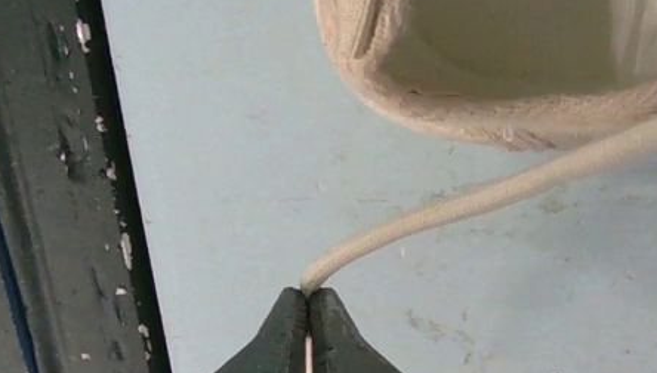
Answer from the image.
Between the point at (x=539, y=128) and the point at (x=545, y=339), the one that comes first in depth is the point at (x=539, y=128).
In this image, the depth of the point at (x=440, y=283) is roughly 20.6 cm.
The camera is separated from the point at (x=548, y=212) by 19.0 cm.
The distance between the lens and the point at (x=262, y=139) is 21.0 cm.
